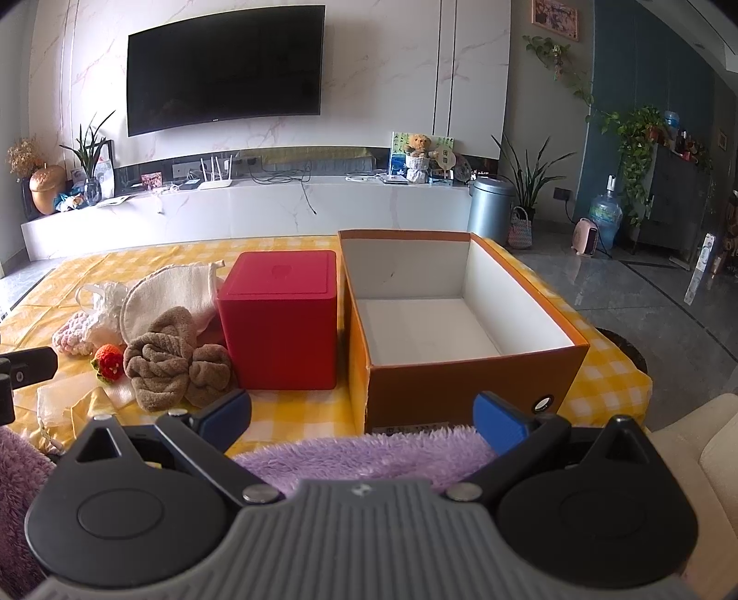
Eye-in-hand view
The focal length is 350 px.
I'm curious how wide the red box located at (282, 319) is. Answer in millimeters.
117
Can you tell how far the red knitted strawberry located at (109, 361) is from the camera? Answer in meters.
0.332
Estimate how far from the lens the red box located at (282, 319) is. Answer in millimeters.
328
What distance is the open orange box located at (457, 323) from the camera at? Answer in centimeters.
51.0
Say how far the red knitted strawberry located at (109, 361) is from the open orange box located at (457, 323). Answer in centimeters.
48.5
